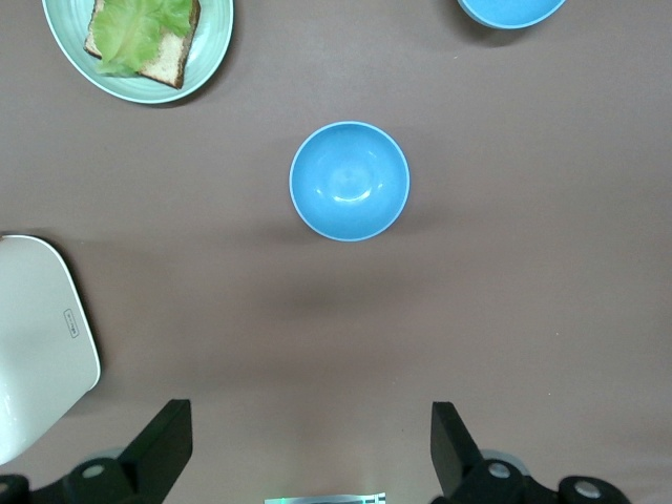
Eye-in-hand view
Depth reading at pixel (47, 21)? 17.7 inches
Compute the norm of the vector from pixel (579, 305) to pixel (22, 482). 24.0 inches
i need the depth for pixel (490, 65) 18.4 inches
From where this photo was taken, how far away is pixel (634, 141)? 19.4 inches
